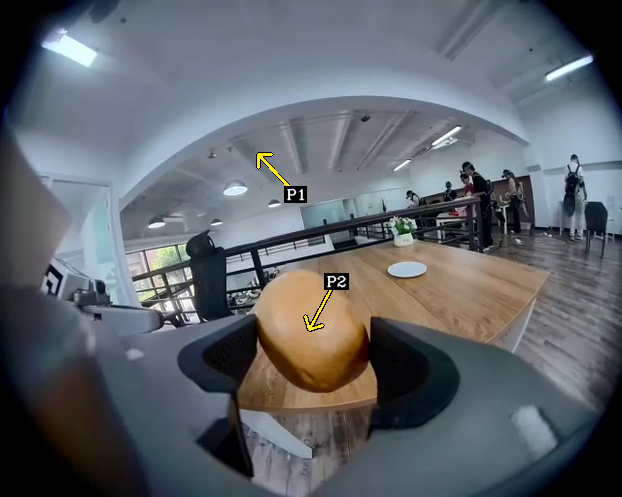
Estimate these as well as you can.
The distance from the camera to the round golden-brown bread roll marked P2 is 0.07 m.
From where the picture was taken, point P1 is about 4.10 m away.
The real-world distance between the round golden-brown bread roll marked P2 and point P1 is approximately 5.29 m.
